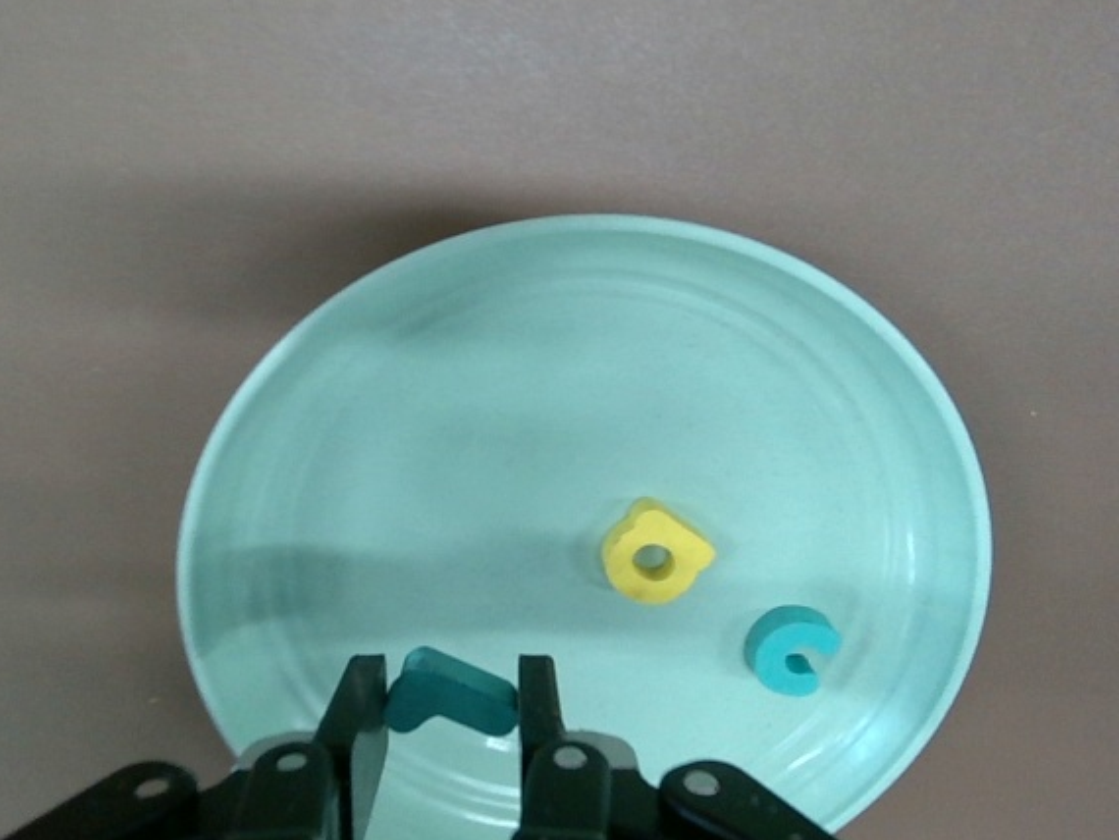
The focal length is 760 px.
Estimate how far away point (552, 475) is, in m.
0.198
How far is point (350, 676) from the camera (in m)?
0.149
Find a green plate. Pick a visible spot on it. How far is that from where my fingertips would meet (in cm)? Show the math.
Where the fingertips would meet: pixel (449, 698), depth ≈ 16.4 cm
Green plate: pixel (550, 385), depth ≈ 18.9 cm
Forward = object depth - fingertip depth = 18.9 - 16.4 = 2.5 cm
Right of the fingertips ≈ 2.4 cm
Down from the fingertips ≈ -6.9 cm
Distance = sqrt(forward^2 + right^2 + down^2) = sqrt(2.5^2 + 2.4^2 + (-6.9)^2) = 7.7 cm
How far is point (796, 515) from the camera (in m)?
0.201
